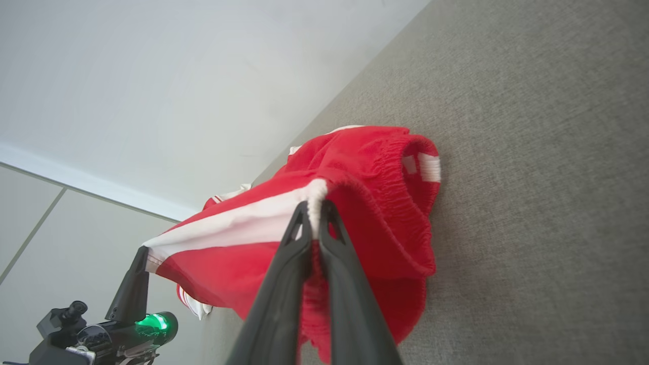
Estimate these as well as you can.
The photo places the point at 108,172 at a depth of 95.7 cm.
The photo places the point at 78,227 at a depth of 89.6 cm.
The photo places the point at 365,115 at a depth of 26.6 cm.
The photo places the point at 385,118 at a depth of 23.3 cm.
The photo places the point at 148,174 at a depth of 94.1 cm.
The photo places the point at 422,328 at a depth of 14.8 cm.
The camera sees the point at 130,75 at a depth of 58.2 cm.
